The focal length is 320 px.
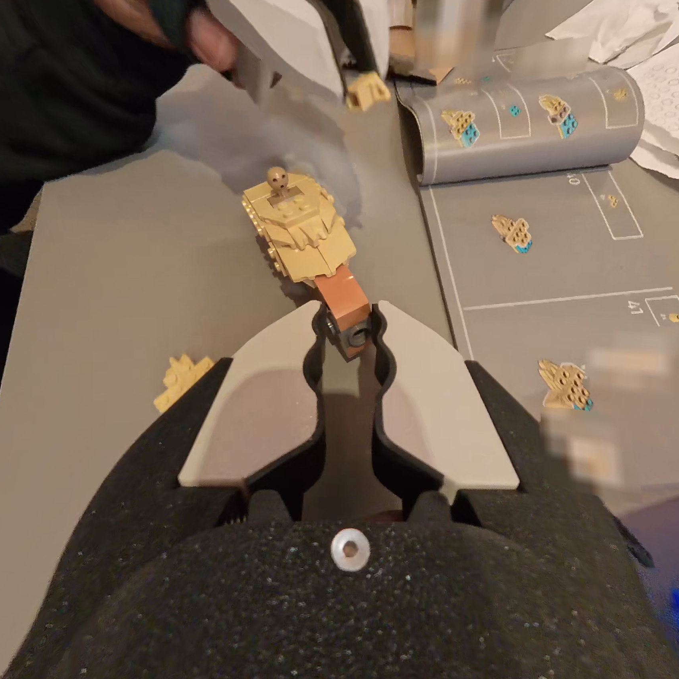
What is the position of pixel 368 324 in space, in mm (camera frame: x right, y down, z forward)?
(14, -7, 147)

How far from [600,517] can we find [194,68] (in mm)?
405

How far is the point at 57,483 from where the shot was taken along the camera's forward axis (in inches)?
6.44

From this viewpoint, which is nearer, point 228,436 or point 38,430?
point 228,436

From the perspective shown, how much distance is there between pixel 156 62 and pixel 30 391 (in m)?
0.208

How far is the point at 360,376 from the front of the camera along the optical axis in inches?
6.69

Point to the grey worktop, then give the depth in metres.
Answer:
(132, 277), 0.207 metres

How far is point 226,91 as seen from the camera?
0.896ft

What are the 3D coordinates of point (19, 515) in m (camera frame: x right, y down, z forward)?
(-0.150, 0.082, 0.160)

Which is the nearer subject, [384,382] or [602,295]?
[384,382]

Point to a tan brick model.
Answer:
(296, 231)

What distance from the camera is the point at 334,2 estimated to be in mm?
116

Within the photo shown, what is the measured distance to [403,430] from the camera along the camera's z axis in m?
0.074

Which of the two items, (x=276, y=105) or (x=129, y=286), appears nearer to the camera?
(x=129, y=286)

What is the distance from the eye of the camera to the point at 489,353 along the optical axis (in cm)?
16.5

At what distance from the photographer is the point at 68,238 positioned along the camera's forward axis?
0.224 metres

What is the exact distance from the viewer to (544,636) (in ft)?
0.139

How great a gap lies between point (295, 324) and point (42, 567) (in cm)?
16.2

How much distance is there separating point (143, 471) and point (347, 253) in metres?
0.109
